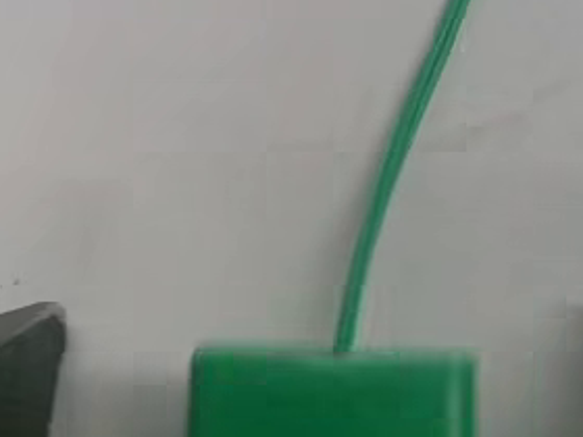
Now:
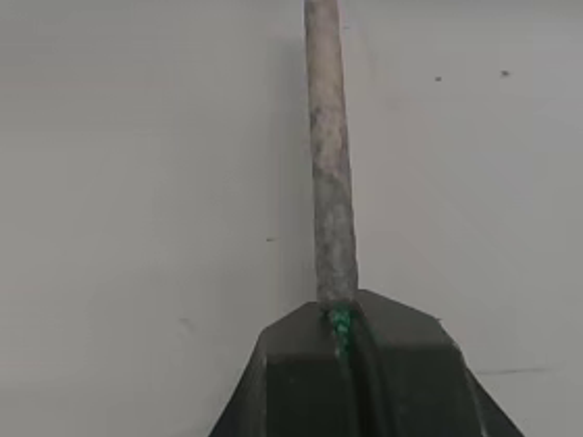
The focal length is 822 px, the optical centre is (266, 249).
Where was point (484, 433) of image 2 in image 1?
on the gripper
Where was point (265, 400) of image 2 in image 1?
on the gripper
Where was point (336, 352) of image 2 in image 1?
on the gripper
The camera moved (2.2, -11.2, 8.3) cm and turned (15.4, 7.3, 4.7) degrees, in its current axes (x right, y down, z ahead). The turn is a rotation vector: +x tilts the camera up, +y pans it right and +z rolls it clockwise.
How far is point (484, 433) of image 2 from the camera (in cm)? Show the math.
In image 1: it moves with the camera, so can't triangulate
Depth ≈ 6.8 cm
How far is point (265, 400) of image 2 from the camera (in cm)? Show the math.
In image 1: it moves with the camera, so can't triangulate
Depth ≈ 6.9 cm
